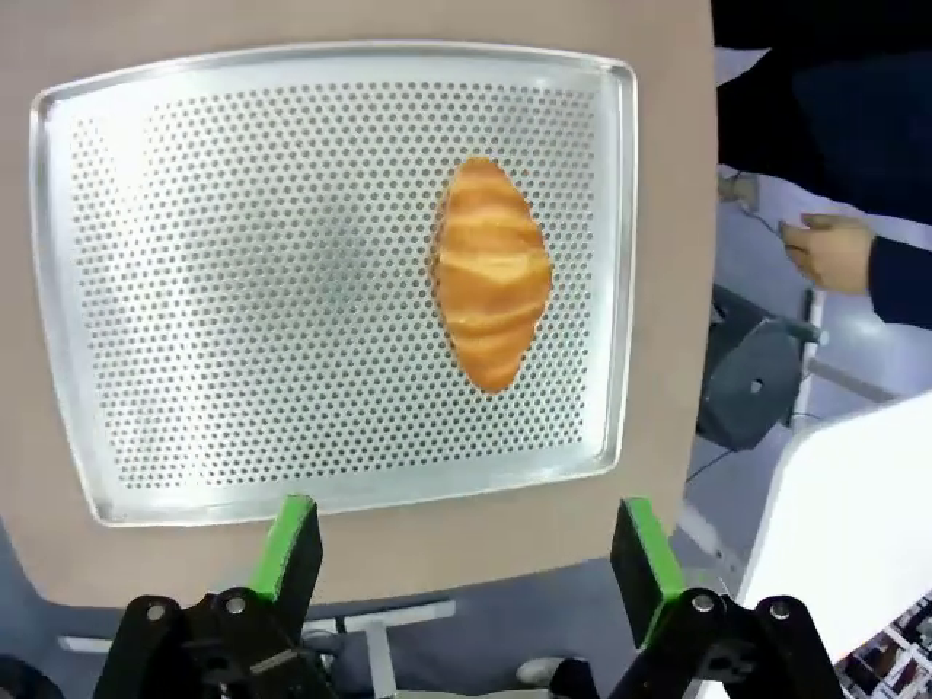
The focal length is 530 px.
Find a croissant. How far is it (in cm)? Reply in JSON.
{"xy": [494, 273], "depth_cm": 29.0}
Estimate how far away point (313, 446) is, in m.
0.344
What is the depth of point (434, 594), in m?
1.521
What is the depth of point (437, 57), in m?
0.292
